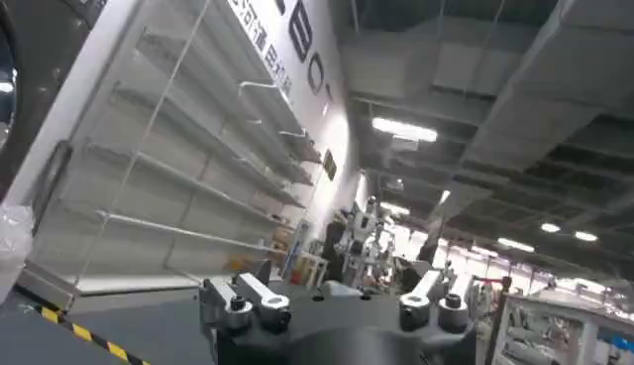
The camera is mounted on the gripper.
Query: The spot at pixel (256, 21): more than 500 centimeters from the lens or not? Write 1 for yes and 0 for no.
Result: 0
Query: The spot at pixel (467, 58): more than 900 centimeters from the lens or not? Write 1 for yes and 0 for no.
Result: 0
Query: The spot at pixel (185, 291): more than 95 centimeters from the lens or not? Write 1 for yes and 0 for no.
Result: 1
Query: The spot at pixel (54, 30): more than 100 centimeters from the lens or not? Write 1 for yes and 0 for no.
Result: 0
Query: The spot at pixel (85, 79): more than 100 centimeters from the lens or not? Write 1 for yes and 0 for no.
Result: 1
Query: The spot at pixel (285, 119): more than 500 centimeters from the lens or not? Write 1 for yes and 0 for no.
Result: 0
